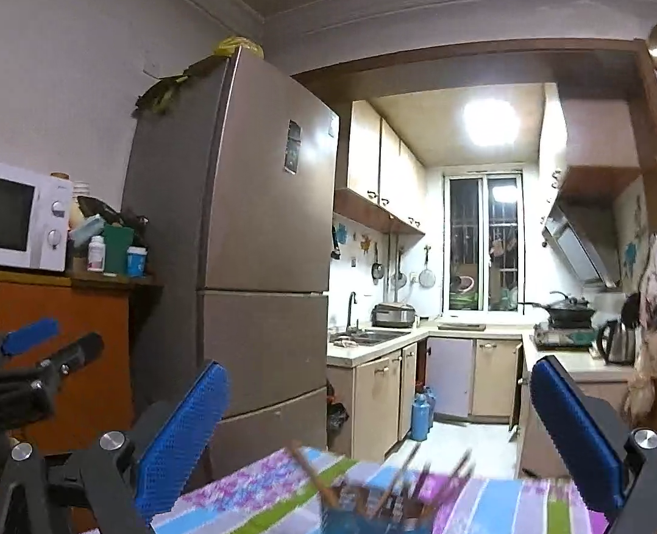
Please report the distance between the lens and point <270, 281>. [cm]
109.8cm.
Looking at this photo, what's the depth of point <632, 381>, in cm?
100.6cm.
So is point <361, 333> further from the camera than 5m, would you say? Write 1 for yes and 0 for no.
0
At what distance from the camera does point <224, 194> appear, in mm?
944mm.
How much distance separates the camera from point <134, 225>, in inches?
40.9in.
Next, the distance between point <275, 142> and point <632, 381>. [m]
1.518m.
